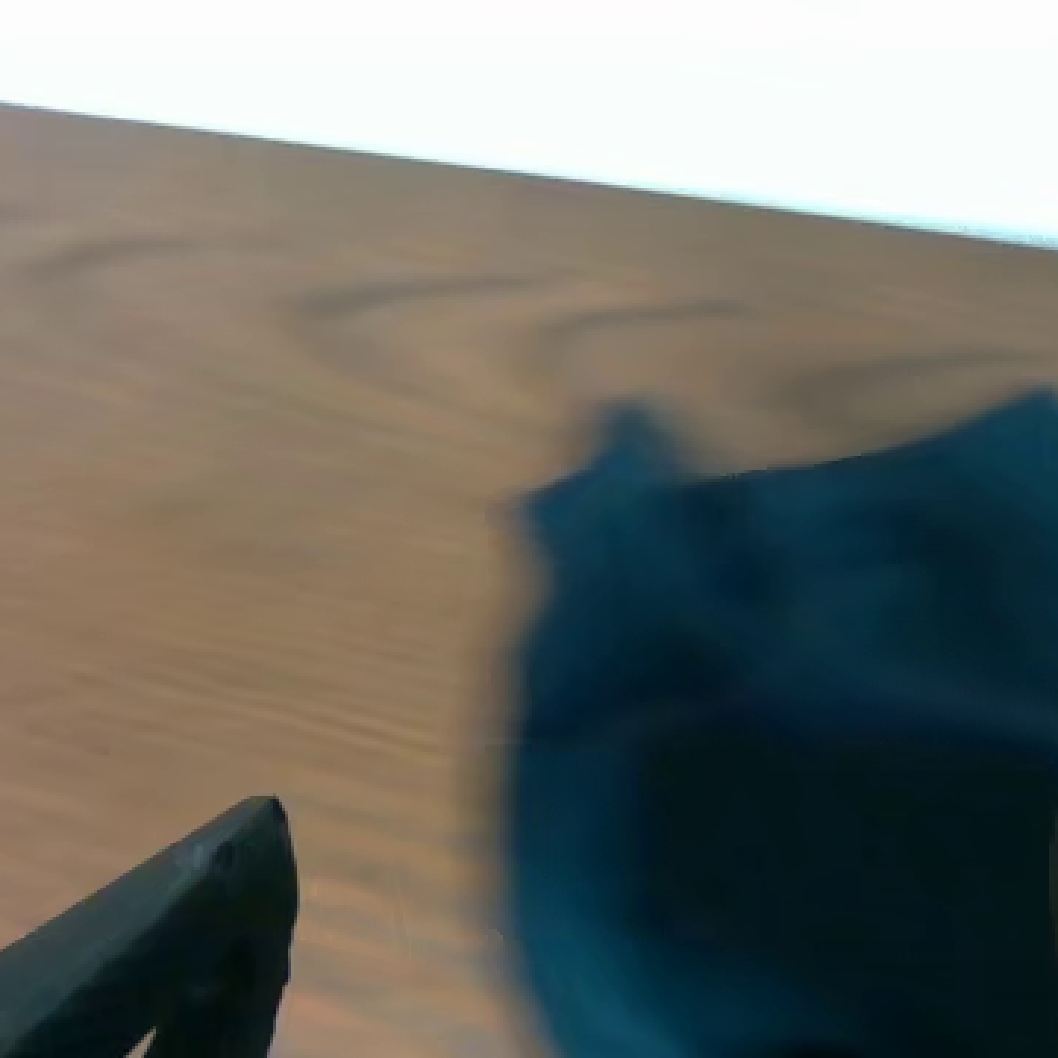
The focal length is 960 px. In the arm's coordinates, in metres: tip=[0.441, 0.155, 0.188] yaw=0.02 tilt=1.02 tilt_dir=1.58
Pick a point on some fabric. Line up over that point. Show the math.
Fabric: pixel (903, 636)
Spot straight below the gripper: (650, 1056)
Gap right in the image ≈ 0.085 m
Gap up in the image ≈ 0.127 m
Image right, in the arm's axes = (cos(yaw), sin(yaw)) = (cos(0.02), sin(0.02)) = (1.000, 0.020)
Image up, in the arm's axes = (-sin(yaw), cos(yaw)) = (-0.020, 1.000)
Move = gap right × image right + gap up × image up = 0.085 × (1.000, 0.020) + 0.127 × (-0.020, 1.000) = (0.082, 0.129) m
New position = tip + move = (0.441, 0.155) + (0.082, 0.129) = (0.523, 0.284) m
Length of the move = √(0.082² + 0.129²) = 0.153 m
Already lined up (within 0.02 m)? 0.153 ≥ 0.02, so no
